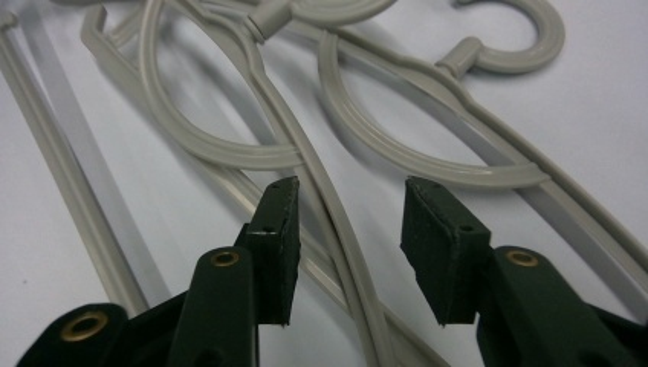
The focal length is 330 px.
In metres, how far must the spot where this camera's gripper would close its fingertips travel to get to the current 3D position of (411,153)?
0.043

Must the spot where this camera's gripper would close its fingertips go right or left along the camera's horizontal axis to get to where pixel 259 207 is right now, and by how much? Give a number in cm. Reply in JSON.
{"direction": "left", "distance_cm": 2.5}

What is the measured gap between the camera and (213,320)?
0.171 feet

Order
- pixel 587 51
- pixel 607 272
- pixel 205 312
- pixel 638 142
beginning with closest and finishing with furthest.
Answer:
pixel 205 312, pixel 607 272, pixel 638 142, pixel 587 51

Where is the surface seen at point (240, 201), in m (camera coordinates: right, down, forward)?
(-0.034, 0.007, 0.137)

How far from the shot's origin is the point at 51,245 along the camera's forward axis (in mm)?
145

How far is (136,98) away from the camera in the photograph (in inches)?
6.83

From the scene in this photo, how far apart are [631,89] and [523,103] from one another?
0.050 m

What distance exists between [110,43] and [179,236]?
112 millimetres

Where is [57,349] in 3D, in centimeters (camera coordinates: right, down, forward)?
(-4.1, 2.5, 5.0)

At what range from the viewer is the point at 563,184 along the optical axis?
0.130m

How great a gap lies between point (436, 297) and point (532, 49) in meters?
0.144

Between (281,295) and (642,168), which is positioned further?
(642,168)

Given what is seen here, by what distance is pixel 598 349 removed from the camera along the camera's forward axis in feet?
0.154

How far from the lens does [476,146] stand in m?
0.146

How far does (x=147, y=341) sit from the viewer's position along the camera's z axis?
0.060 m

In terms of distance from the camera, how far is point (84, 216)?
149 millimetres

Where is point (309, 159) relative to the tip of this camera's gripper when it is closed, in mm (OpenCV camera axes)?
(-14, -15, 9)

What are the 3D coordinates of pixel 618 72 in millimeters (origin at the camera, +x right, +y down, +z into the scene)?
(142, -53, 159)

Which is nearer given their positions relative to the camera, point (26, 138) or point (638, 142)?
point (638, 142)

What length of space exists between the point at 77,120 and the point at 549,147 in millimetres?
230

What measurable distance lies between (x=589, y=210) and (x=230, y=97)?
0.542ft

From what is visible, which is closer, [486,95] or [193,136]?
[193,136]

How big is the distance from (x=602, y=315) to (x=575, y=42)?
16.3cm

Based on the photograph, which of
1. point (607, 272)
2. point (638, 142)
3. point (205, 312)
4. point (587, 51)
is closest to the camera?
point (205, 312)

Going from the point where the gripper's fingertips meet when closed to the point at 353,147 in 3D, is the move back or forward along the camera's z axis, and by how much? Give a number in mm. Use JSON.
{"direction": "forward", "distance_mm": 41}

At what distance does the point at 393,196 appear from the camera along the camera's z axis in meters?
0.143
